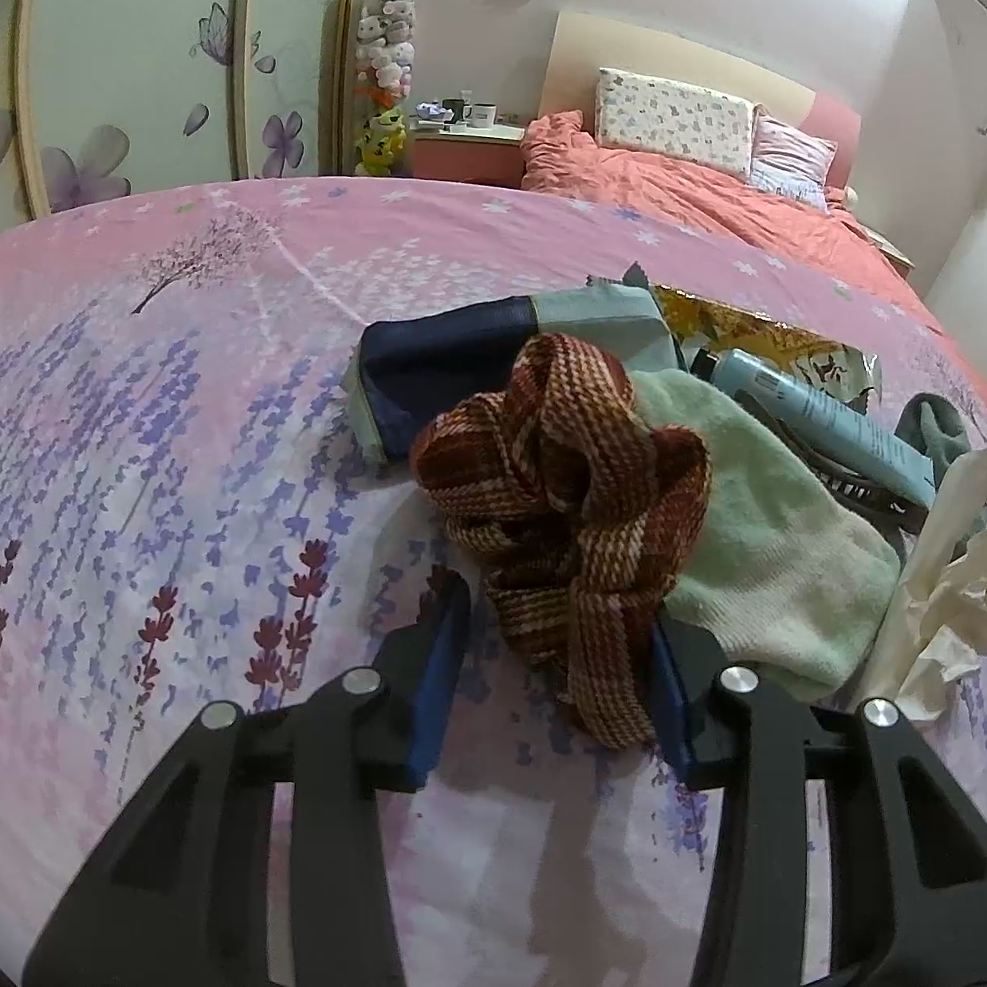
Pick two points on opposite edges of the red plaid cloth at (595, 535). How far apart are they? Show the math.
Actual span ≈ 6.3 cm
Endpoints: (497, 619), (704, 442)
Apparent span = √((704 - 497)² + (619 - 442)²) = 272 px
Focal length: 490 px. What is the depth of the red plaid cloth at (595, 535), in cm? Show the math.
Depth = focal length · actual span / apparent span = 490 · 6.3 / 272 = 11.3 cm
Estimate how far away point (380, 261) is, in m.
0.239
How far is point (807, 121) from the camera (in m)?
1.595
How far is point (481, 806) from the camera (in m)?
0.096
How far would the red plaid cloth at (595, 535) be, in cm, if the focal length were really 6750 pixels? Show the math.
Depth = focal length · actual span / apparent span = 6750 · 6.3 / 272 = 156.3 cm
